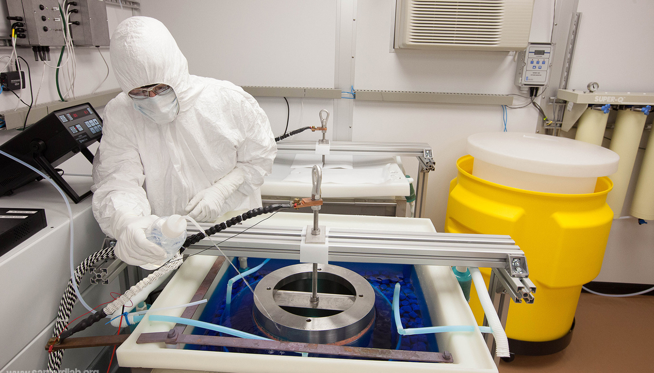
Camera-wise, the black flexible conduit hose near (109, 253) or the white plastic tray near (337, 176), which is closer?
The black flexible conduit hose
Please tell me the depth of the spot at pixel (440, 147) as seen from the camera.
About 282.8 cm
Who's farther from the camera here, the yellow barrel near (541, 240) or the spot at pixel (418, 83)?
The spot at pixel (418, 83)
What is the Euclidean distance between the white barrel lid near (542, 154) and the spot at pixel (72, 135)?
About 179.2 cm
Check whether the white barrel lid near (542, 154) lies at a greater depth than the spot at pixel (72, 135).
Yes
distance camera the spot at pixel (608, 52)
About 257.4 cm
